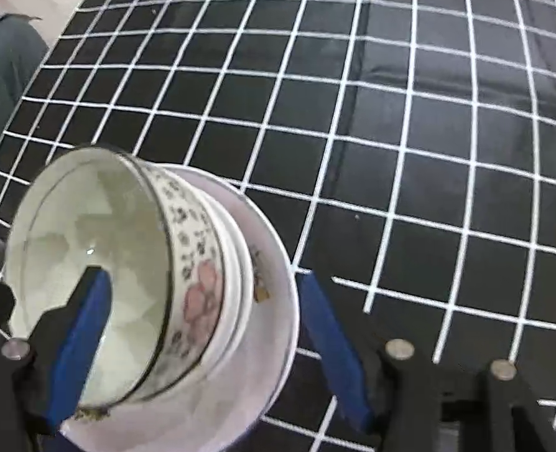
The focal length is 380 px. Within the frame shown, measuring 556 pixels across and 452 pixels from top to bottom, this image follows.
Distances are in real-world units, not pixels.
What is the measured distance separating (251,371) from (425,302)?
109mm

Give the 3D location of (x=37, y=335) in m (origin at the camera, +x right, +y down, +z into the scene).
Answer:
(-0.056, 0.028, 0.075)

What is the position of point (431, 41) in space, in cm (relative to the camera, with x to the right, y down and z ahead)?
(13.1, -14.1, 26.5)

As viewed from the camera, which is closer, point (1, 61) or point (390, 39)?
point (390, 39)

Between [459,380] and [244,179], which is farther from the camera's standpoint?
[244,179]

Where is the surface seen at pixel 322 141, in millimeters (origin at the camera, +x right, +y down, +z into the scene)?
(32, -58, 261)

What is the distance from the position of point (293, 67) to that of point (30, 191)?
21.8cm

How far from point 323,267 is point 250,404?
9.5 cm

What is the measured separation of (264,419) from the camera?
214mm

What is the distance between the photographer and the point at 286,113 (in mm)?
274

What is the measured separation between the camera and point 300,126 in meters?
0.269

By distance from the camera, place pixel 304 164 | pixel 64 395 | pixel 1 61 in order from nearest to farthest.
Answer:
pixel 64 395
pixel 304 164
pixel 1 61

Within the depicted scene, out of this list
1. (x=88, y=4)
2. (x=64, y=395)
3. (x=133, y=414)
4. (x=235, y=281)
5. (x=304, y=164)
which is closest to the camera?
(x=64, y=395)

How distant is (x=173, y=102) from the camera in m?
0.301

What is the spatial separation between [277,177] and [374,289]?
0.100 m

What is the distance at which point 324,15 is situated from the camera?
0.967ft

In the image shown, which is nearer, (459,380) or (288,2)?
(459,380)

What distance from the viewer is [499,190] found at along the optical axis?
0.224m

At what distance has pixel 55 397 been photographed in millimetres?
63

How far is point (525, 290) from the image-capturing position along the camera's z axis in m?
0.203

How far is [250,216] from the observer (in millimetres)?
208

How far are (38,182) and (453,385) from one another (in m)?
0.172

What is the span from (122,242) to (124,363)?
47mm
